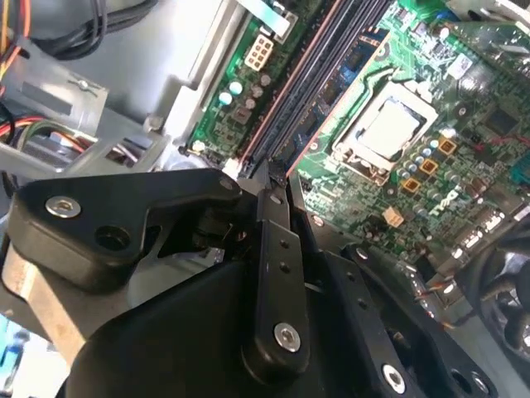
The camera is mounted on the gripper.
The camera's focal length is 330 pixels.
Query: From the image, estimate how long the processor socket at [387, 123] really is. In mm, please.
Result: 66 millimetres
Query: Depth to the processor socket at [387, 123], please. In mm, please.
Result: 229 millimetres
